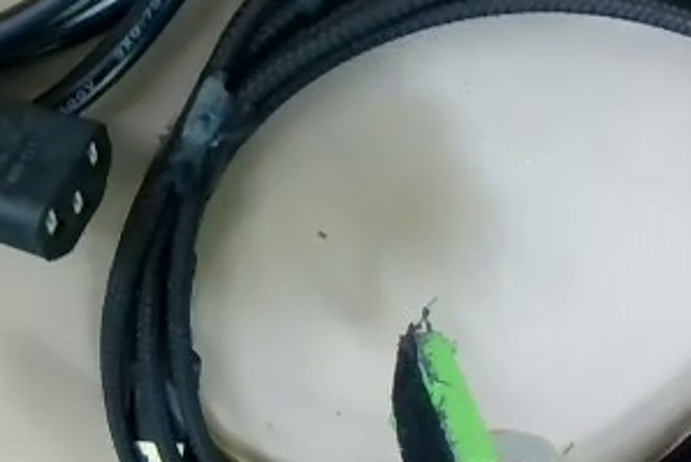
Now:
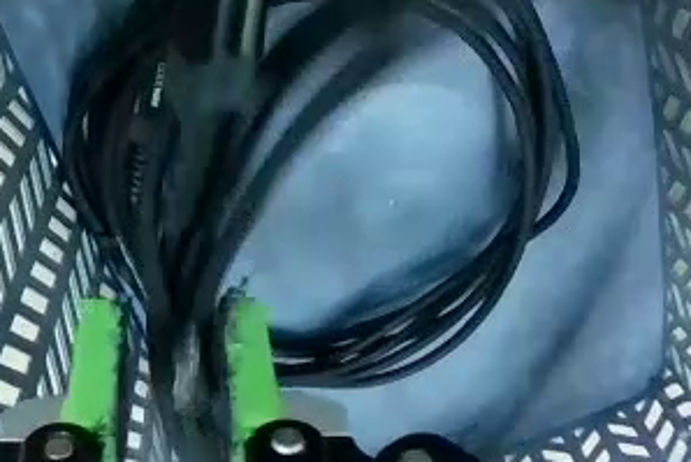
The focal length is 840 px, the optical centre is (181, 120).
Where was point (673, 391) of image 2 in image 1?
out of view
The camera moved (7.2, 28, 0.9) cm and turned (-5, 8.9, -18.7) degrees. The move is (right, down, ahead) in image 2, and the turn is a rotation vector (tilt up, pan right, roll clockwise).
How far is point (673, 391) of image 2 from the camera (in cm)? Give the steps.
Match in image 1: out of view, so can't triangulate
Depth by eye ≈ 30.0 cm
